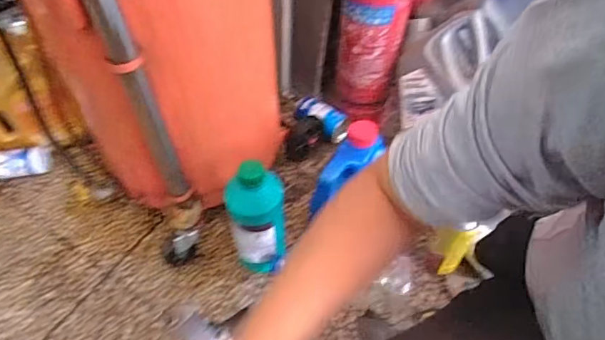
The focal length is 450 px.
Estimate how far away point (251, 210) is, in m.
0.768
